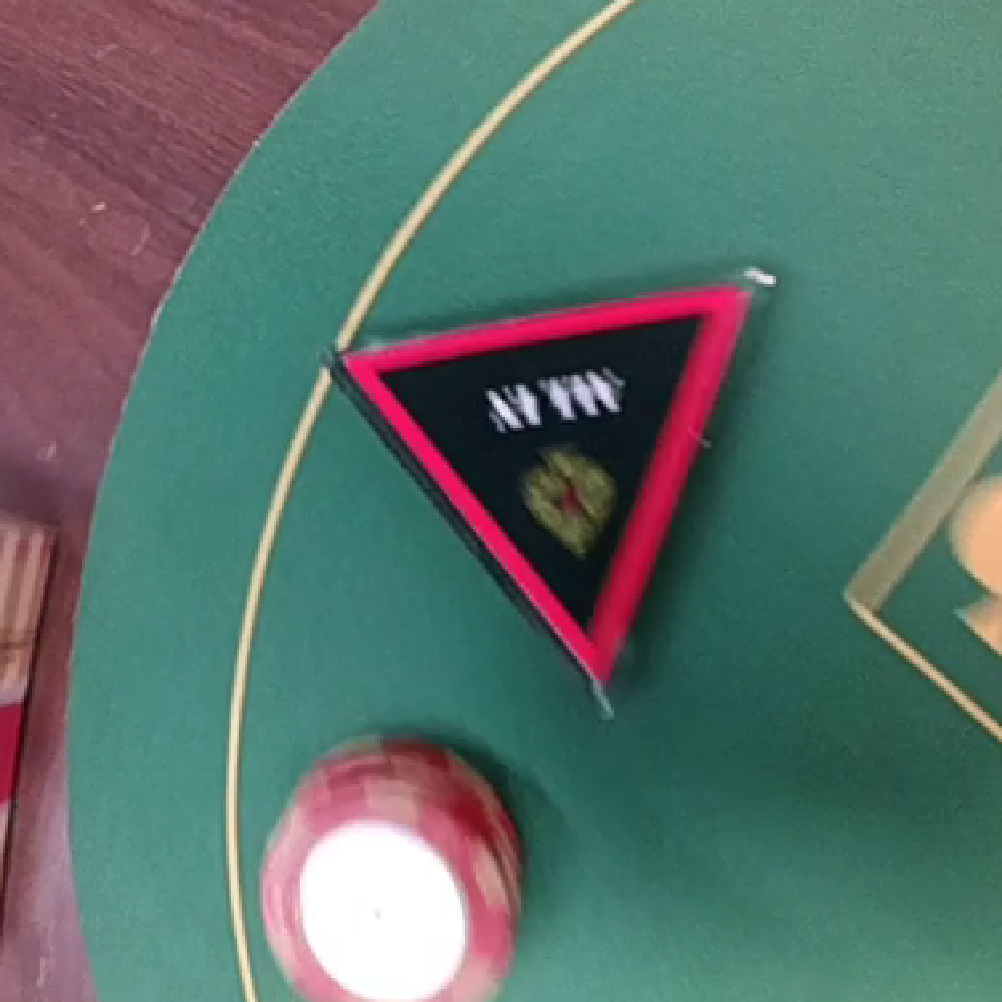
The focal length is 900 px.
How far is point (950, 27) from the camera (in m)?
0.128
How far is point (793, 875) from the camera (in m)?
0.133
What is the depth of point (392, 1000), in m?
0.129
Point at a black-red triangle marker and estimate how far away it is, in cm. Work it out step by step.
Position in the image: (551, 423)
Edges: (339, 358), (685, 488)
Size in the image = sqrt((685 - 339)^2 + (488 - 358)^2) = 370 px
Physical size: about 5.6 cm
Depth = focal length * physical size / size in the image = 900 * 5.6 / 370 = 13.6 cm
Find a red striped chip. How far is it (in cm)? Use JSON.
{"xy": [392, 859], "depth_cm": 12.9}
